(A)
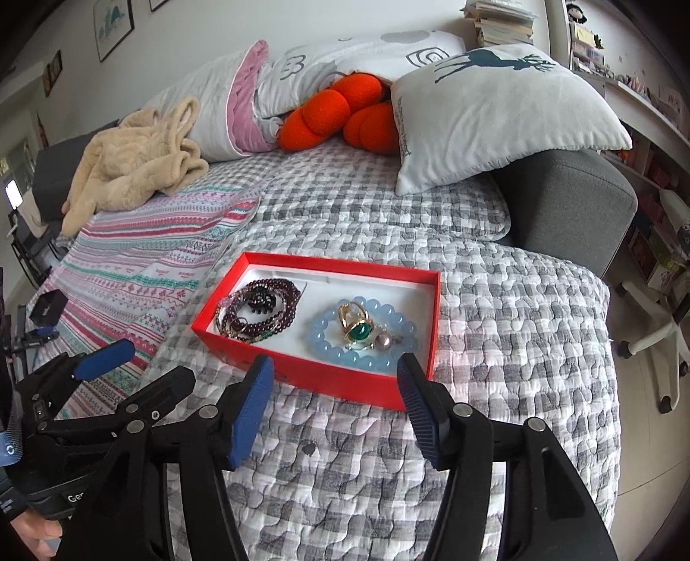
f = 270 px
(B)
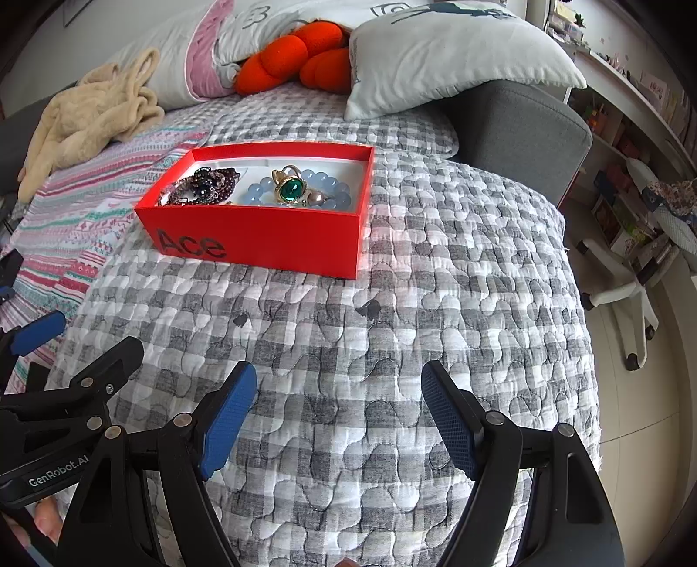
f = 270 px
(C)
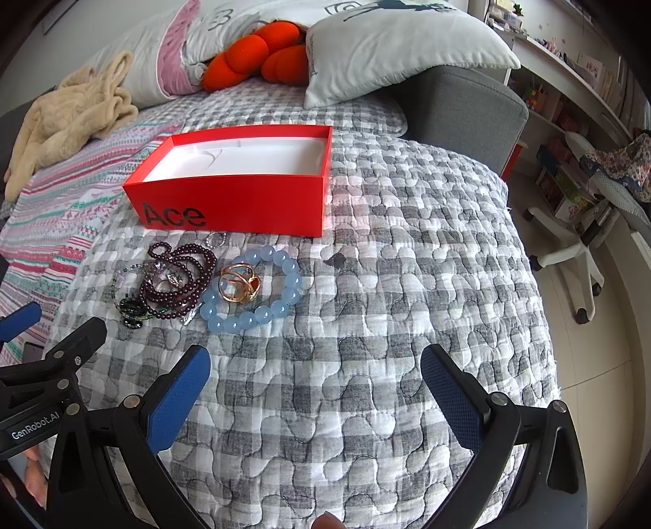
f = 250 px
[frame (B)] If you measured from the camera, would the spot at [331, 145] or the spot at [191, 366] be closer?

Measured from the camera, the closer of the spot at [331, 145] and the spot at [191, 366] is the spot at [191, 366].

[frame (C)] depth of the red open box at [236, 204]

Along the camera's viewing axis, the red open box at [236, 204] is 6.9 in out.

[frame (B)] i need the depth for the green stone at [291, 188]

Looking through the camera, the green stone at [291, 188] is about 6.7 in away.

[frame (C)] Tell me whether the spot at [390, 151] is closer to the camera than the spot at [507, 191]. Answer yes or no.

yes

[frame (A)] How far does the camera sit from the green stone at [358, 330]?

In camera coordinates, the green stone at [358, 330] has a depth of 6.9 in.

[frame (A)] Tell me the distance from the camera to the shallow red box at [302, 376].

The shallow red box at [302, 376] is at a depth of 7.0 in.

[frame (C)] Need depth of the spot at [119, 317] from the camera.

The z-distance from the camera to the spot at [119, 317] is 6.0 in.

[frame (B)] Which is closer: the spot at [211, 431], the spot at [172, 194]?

Between the spot at [211, 431] and the spot at [172, 194], the one more in the foreground is the spot at [211, 431].

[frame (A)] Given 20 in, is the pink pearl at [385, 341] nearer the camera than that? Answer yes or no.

yes

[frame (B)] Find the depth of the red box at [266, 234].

The red box at [266, 234] is at a depth of 6.4 in.

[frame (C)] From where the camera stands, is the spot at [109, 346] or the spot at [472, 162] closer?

Of the spot at [472, 162] and the spot at [109, 346], the one nearer the lens is the spot at [109, 346].

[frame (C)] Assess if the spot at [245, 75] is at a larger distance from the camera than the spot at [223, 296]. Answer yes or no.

yes

